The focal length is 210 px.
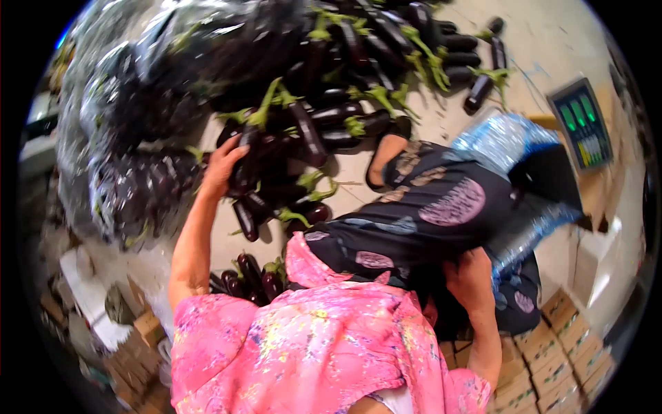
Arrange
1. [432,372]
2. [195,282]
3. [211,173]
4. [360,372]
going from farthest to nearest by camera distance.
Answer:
[211,173]
[195,282]
[432,372]
[360,372]

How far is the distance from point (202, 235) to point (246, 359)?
25.8cm

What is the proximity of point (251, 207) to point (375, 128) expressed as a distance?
44.6cm

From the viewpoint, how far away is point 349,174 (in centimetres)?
63.5

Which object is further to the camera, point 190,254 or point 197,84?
point 197,84

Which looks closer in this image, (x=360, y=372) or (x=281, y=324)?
(x=360, y=372)

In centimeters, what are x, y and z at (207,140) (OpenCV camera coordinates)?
(-49.5, -26.0, 65.8)

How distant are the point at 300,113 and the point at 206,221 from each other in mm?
360

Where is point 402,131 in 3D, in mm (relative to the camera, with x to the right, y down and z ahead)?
(186, -226, 570)

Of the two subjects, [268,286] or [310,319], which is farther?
[268,286]

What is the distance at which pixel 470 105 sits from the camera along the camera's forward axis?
50.2cm

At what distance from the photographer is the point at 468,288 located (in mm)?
264

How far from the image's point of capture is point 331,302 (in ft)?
0.854

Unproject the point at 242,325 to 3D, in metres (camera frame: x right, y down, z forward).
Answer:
(-0.114, 0.139, 0.206)

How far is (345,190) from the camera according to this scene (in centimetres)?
66.2

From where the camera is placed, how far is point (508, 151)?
29.9 centimetres

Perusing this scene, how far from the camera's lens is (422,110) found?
1.827ft

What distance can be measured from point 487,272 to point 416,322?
0.138 m

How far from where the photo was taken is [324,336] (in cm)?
20.0

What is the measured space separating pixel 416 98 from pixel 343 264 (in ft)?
1.733

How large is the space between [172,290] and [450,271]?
1.514ft

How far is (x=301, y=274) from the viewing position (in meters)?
0.361

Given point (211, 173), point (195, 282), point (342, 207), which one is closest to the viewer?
point (195, 282)
